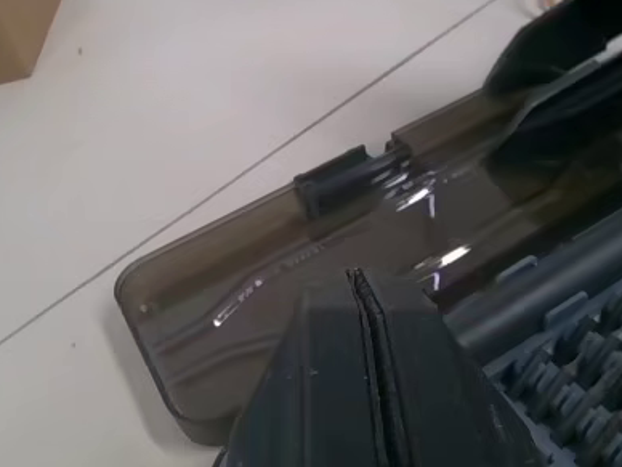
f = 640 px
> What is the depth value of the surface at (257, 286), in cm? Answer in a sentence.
The estimated depth of the surface at (257, 286) from the camera is 22.4 centimetres.
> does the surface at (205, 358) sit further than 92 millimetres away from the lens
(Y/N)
Y.
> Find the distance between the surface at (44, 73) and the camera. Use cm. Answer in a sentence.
The distance from the camera to the surface at (44, 73) is 40.6 centimetres.
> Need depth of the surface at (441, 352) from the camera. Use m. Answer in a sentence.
The distance between the lens and the surface at (441, 352) is 0.070 metres.
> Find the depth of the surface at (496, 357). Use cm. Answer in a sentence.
The camera is separated from the surface at (496, 357) by 17.2 centimetres.
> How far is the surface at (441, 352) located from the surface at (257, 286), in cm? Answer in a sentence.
In the real scene, the surface at (441, 352) and the surface at (257, 286) are separated by 15.8 centimetres, point to point.
